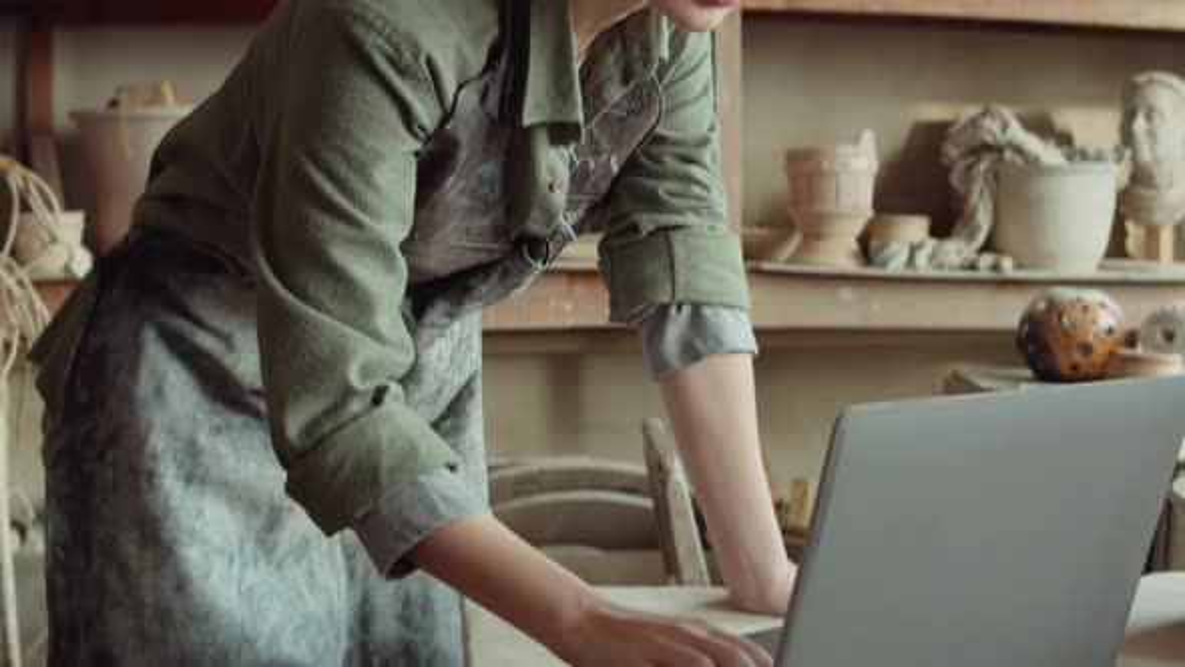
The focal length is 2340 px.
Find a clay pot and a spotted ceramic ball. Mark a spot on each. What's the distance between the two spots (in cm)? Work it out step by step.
Clay pot: at (121, 163), depth ≈ 290.6 cm
Spotted ceramic ball: at (1071, 334), depth ≈ 276.8 cm
Difference in the image plane ≈ 116.9 cm
Depth difference = 290.6 - 276.8 = 13.8 cm
Total distance = √(difference in the image plane² + depth difference²) = √(116.9² + 13.8²) = 117.7 cm
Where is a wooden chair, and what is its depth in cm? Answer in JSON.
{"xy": [583, 515], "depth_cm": 303.0}
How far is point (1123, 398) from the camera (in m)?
1.49
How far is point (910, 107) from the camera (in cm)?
336.6
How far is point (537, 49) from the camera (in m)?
1.75
